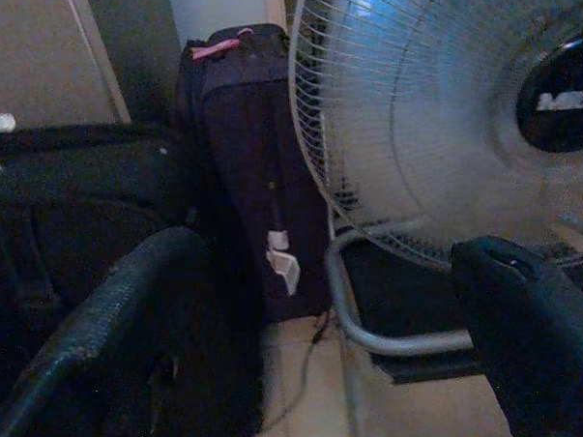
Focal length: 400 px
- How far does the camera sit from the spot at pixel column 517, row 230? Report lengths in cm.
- 41.3 centimeters
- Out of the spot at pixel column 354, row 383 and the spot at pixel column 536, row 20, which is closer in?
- the spot at pixel column 536, row 20
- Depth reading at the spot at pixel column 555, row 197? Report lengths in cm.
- 37.7 centimeters
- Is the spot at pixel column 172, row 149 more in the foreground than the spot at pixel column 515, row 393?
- no
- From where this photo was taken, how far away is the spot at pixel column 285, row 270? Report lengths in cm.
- 75.7 centimeters
